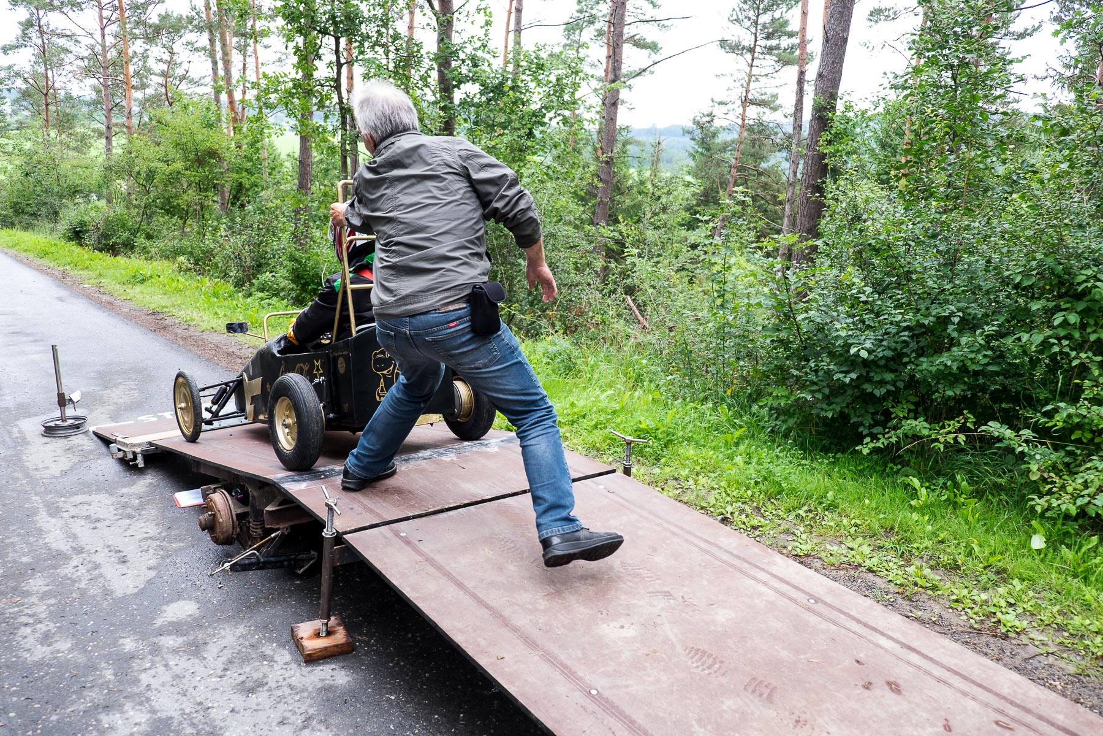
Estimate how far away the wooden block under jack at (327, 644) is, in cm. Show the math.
Edges: (296, 645), (348, 633)
True size ~ 22.4 cm
Apparent size = sqrt((348 - 296)**2 + (645 - 633)**2) = 53 px
Focal length ~ 730 px
Distance = focal length * true size / apparent size = 730 * 22.4 / 53 = 308.5 cm
